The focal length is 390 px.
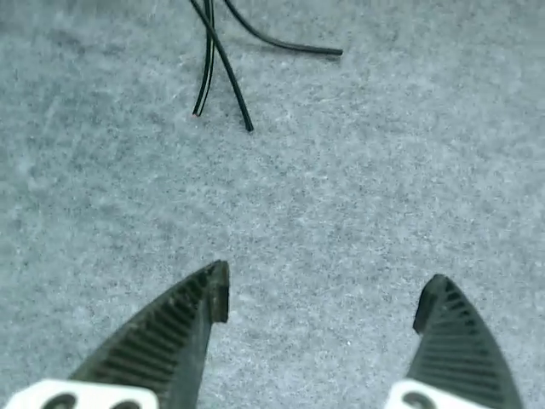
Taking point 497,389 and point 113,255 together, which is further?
point 113,255

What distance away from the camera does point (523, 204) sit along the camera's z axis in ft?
0.831

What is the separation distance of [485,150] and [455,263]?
0.077 meters

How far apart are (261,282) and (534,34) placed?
0.250 meters

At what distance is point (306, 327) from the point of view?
23.5 centimetres

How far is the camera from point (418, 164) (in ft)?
0.817

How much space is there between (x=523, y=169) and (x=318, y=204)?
13.9cm

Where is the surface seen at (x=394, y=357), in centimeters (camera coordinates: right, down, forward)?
(7.8, 9.6, 23.8)

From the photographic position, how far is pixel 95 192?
23.1 cm

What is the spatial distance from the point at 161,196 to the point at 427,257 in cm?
17.0

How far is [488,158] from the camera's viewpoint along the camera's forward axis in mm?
254

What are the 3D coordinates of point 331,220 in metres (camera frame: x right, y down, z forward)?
(0.041, 0.012, 0.241)

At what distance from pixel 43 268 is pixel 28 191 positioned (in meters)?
0.046

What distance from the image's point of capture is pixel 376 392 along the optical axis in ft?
0.773

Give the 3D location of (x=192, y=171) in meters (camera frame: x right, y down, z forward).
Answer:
(-0.045, -0.018, 0.236)

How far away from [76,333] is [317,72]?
0.705ft

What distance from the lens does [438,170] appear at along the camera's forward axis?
0.820 feet

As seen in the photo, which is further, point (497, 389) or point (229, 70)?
point (229, 70)

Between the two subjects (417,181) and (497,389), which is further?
(417,181)

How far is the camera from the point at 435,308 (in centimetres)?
10.3

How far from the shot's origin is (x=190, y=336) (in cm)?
9.3
